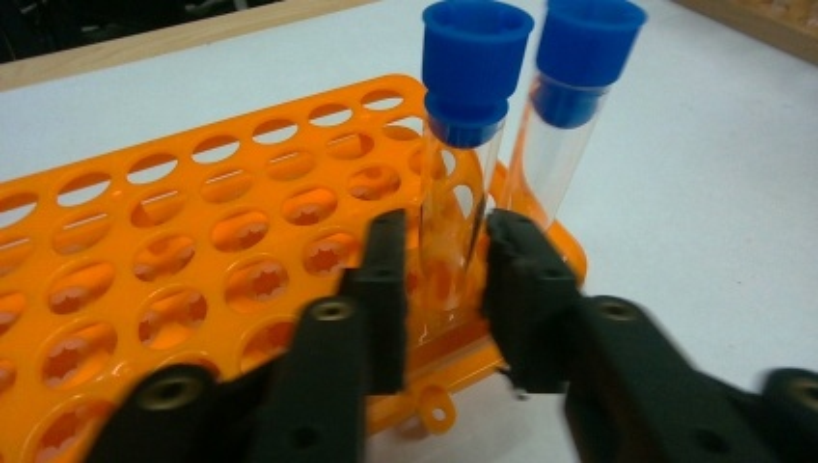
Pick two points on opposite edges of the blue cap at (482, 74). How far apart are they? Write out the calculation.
True span ≈ 1.2 cm
Edge pixels: (423, 74), (518, 74)
Apparent span = 518 − 423 = 95 px
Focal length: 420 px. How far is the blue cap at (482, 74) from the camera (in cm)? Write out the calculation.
Distance from the camera = focal length × true span / apparent span = 420 × 1.2 / 95 = 5.3 cm
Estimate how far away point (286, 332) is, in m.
0.096
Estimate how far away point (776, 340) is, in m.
0.152
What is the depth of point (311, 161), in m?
0.151
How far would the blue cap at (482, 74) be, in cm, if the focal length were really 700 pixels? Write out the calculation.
Distance from the camera = focal length × true span / apparent span = 700 × 1.2 / 95 = 8.8 cm
